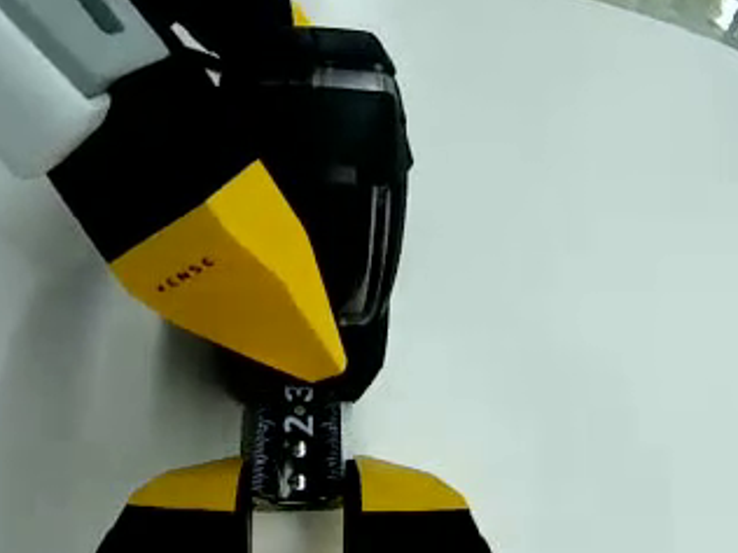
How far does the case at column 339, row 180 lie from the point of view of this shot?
Depth: 3.8 in.

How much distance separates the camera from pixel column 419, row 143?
I'd say 9.4 in.

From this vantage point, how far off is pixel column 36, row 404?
Its depth is about 5.3 in.

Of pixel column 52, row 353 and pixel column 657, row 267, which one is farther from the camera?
Pixel column 657, row 267 is the more distant one.

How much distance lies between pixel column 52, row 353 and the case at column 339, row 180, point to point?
~4.9 in

